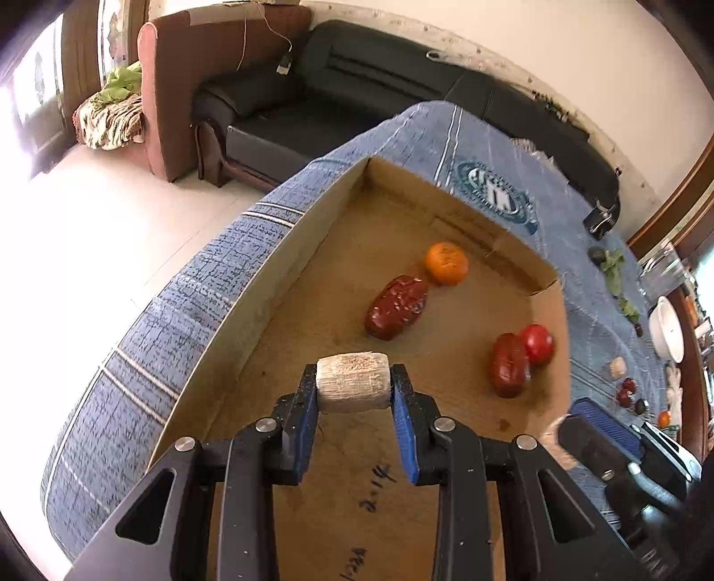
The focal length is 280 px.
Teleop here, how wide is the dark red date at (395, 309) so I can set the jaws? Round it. My estimate is 1 inch.
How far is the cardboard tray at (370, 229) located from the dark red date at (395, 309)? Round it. Around 3 inches.
